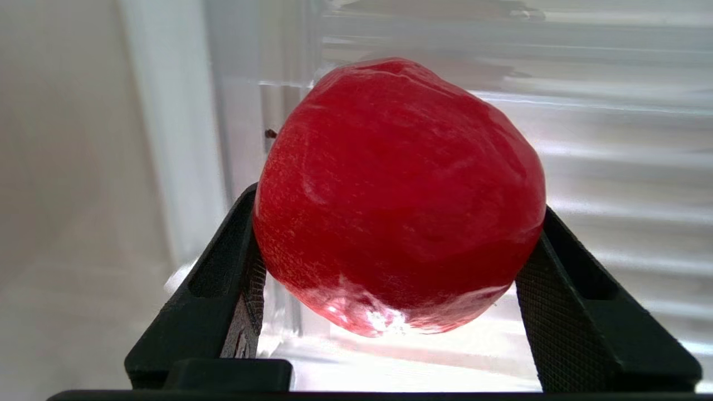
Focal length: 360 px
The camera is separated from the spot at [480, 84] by 18.7 centimetres.
